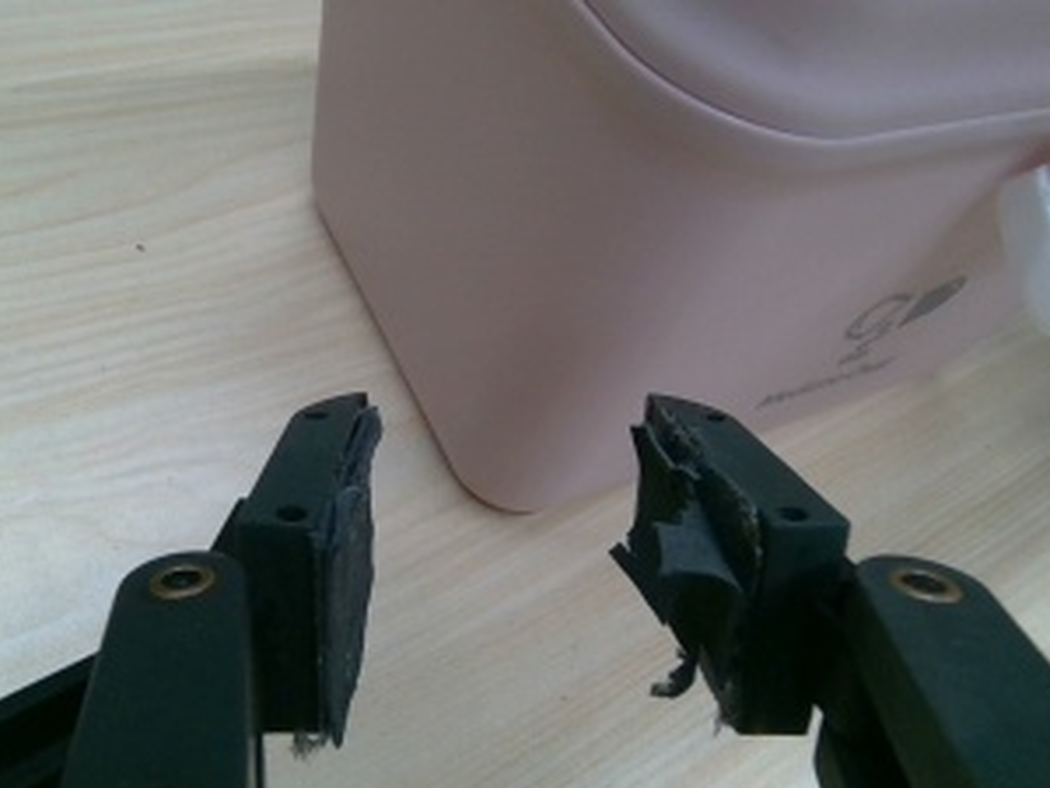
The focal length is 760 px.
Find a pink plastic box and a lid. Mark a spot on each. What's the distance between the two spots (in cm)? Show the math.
Pink plastic box: pixel (659, 190), depth ~ 12.6 cm
Lid: pixel (824, 68), depth ~ 11.1 cm
Difference across the image ~ 2.5 cm
Depth difference = 12.6 - 11.1 = 1.5 cm
Total distance = sqrt(difference across the image**2 + depth difference**2) = sqrt(2.5**2 + 1.5**2) = 2.9 cm
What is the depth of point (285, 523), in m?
0.075
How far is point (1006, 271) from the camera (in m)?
0.208
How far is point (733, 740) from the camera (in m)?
0.186
